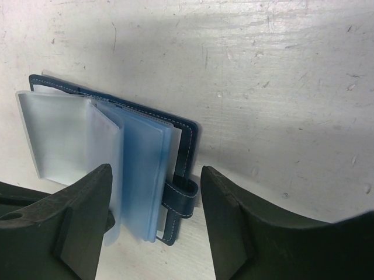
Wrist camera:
> How far apart are the jaw tips and the strap at 181,195?
~0.034 metres
